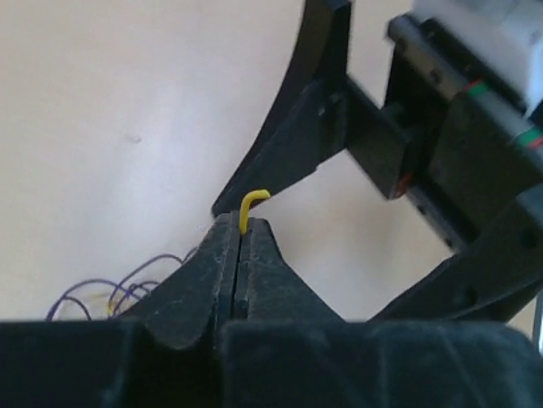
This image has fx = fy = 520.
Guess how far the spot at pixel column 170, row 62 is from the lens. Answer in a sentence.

In camera coordinates, the spot at pixel column 170, row 62 has a depth of 39.0 cm.

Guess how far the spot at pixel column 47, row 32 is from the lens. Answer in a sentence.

In camera coordinates, the spot at pixel column 47, row 32 has a depth of 37.1 cm.

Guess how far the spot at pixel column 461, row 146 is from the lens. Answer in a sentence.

In camera coordinates, the spot at pixel column 461, row 146 has a depth of 18.2 cm.

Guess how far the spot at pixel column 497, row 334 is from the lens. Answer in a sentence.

In camera coordinates, the spot at pixel column 497, row 334 has a depth of 3.5 cm.

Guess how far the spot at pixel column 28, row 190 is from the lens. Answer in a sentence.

In camera coordinates, the spot at pixel column 28, row 190 has a depth of 34.0 cm.

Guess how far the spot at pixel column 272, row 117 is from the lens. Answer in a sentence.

In camera coordinates, the spot at pixel column 272, row 117 has a depth of 23.4 cm.

